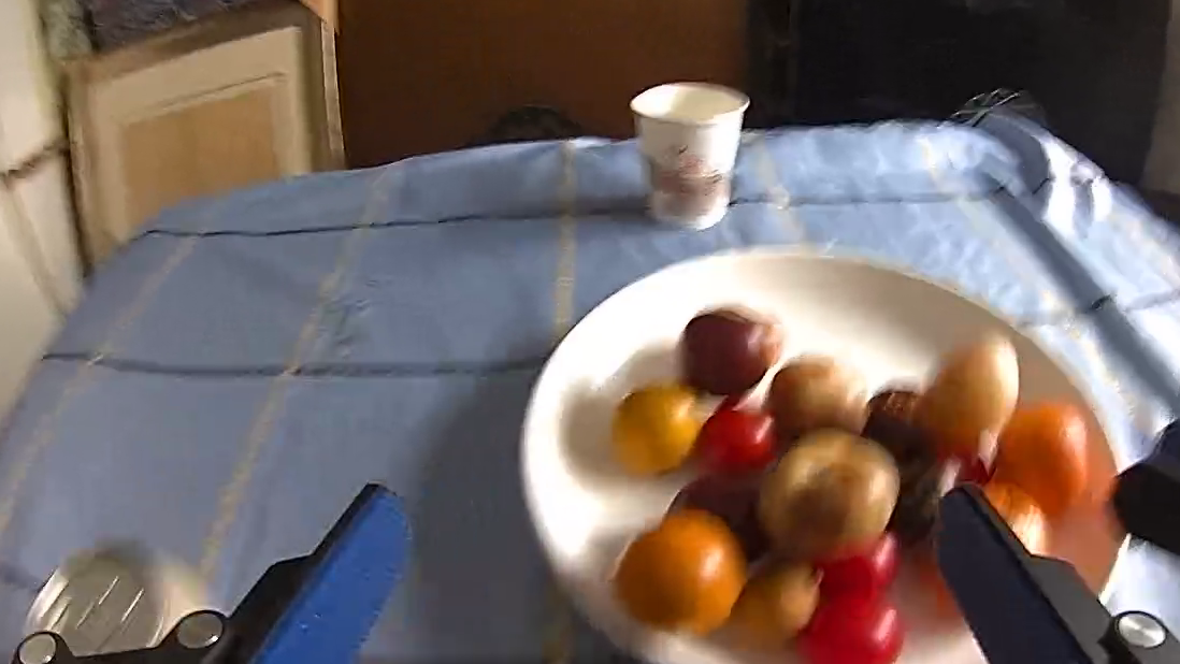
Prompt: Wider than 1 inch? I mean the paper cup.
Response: Yes.

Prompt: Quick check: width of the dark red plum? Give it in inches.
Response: 1.6 inches.

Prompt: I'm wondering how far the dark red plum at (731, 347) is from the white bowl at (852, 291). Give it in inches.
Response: 4.7 inches.

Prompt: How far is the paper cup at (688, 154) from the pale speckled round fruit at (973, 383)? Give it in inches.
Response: 9.6 inches.

